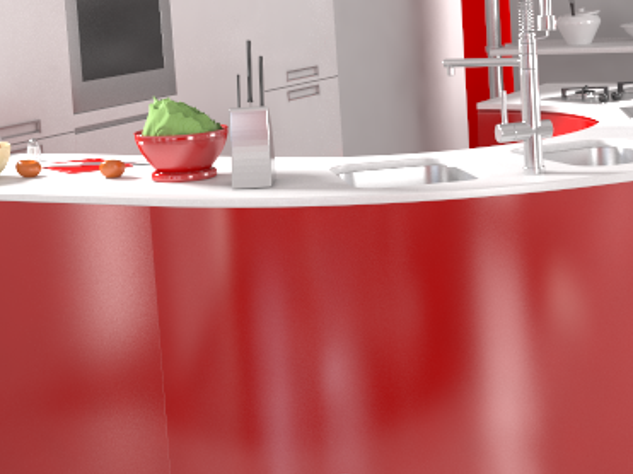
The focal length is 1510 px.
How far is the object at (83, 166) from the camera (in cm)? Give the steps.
Opposite edges: (44, 165), (130, 167)
True size ~ 22.5 cm
Apparent size = sqrt((130 - 44)**2 + (167 - 165)**2) = 86 px
Depth = focal length * true size / apparent size = 1510 * 22.5 / 86 = 395.1 cm
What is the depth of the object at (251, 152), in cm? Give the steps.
Opposite edges: (249, 106), (253, 188)
True size ~ 18.7 cm
Apparent size = sqrt((253 - 249)**2 + (188 - 106)**2) = 82 px
Depth = focal length * true size / apparent size = 1510 * 18.7 / 82 = 344.4 cm
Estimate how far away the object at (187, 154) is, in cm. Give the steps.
Opposite edges: (136, 143), (227, 135)
True size ~ 22.2 cm
Apparent size = sqrt((227 - 136)**2 + (143 - 135)**2) = 91 px
Depth = focal length * true size / apparent size = 1510 * 22.2 / 91 = 368.4 cm
